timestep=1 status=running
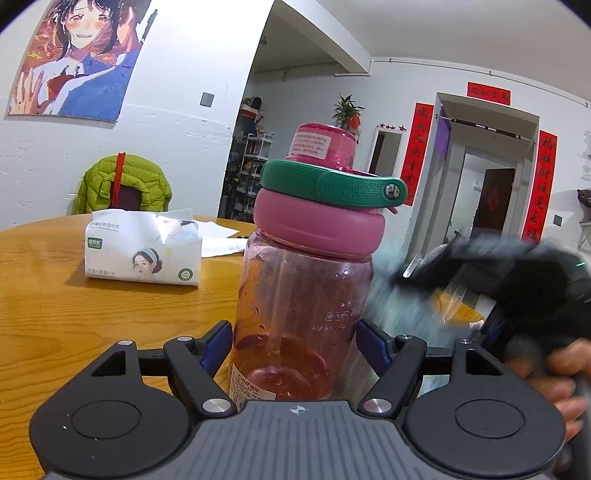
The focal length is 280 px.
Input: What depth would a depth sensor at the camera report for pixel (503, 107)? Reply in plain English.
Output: That's 1.73 m.
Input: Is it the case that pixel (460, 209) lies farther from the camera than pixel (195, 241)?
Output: Yes
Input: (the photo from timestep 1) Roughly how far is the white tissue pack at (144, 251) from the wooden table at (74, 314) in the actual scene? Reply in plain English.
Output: Around 0.11 m, point to point.
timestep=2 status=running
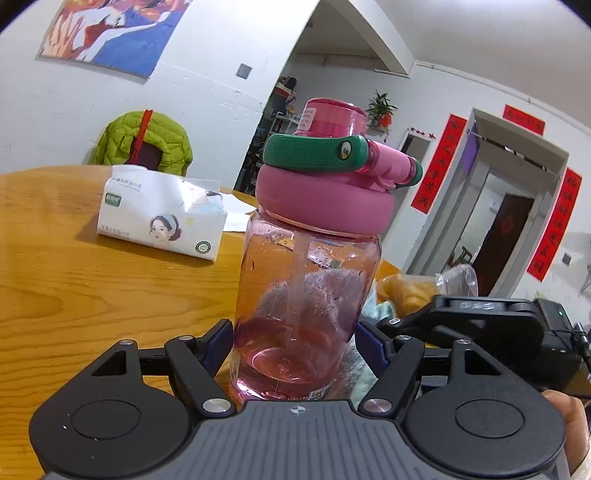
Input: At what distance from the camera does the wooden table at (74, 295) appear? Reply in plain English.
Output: It's 0.17 m away.
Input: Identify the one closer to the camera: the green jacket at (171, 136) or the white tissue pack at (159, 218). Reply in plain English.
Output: That's the white tissue pack.
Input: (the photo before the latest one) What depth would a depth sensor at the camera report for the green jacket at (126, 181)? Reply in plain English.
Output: That's 1.12 m.
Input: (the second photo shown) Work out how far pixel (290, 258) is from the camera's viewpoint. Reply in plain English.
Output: Pixel (290, 258) sits about 0.11 m away.
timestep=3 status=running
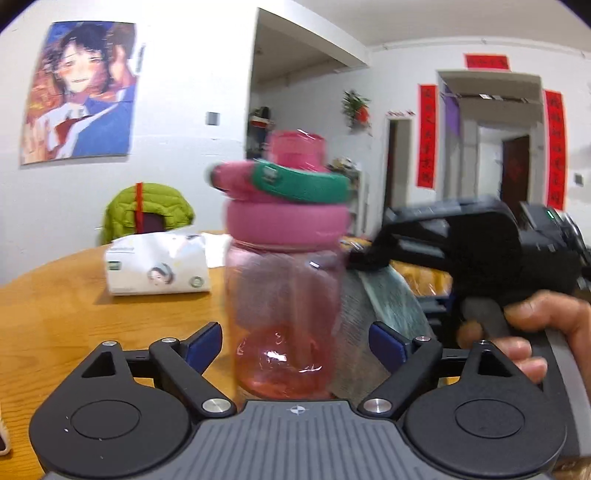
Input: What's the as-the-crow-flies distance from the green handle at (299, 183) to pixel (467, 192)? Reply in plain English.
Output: They're about 3.92 m apart.
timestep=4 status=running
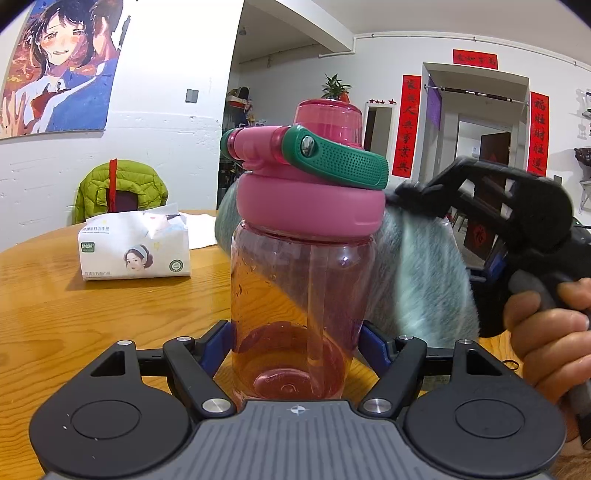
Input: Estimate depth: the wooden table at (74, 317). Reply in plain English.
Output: Somewhere near 0.21 m.
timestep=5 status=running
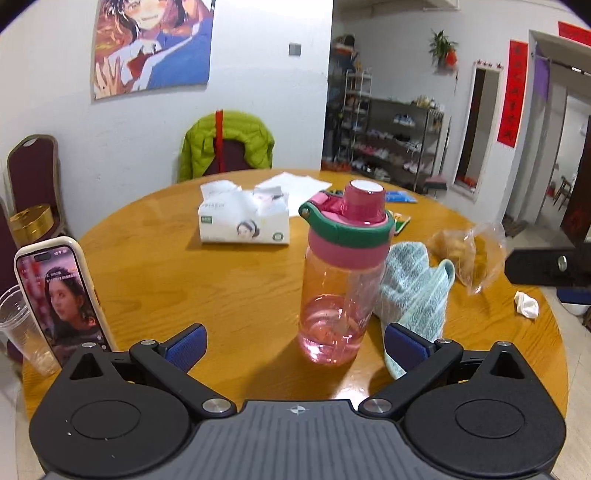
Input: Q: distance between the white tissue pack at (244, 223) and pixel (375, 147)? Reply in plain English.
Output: Looks like 3.28 m.
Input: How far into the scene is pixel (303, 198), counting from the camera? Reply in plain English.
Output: It's about 0.64 m away.
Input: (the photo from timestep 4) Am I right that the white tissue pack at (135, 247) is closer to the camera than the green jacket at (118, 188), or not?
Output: Yes
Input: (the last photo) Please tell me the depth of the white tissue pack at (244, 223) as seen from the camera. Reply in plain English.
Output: It's 0.44 m away.
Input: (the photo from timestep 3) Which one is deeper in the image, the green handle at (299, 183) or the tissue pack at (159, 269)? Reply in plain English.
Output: The tissue pack sits farther back.
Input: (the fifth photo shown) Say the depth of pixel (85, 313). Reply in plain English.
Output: The depth is 0.18 m.
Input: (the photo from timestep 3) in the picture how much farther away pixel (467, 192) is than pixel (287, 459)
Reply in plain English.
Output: Roughly 3.13 m.
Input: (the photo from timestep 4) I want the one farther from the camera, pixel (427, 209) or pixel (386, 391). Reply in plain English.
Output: Pixel (427, 209), by depth.
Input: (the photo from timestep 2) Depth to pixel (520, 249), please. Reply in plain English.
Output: That's 2.76 m.
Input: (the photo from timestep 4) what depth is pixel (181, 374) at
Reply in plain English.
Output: 0.07 m from the camera.
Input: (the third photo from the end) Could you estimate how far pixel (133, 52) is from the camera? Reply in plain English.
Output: Pixel (133, 52) sits about 1.02 m away.
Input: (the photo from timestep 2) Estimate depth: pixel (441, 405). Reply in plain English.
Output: Roughly 0.06 m.
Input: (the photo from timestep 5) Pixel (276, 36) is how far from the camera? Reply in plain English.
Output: Its depth is about 1.27 m.
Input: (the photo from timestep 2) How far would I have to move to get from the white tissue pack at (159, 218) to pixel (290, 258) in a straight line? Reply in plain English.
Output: Straight line: 0.23 m.
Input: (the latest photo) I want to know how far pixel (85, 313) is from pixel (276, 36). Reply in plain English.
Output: Looks like 1.77 m.
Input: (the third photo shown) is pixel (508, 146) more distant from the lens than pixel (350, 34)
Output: Yes
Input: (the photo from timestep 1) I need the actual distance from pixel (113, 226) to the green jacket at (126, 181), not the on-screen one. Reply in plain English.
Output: About 1.11 m, straight-line.
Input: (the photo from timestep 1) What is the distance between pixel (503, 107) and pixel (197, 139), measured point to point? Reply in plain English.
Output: About 2.63 m.
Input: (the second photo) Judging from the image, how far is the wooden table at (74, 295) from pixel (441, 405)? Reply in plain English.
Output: They're about 0.25 m apart.
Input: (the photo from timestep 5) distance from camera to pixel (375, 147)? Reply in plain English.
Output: Somewhere near 3.22 m.
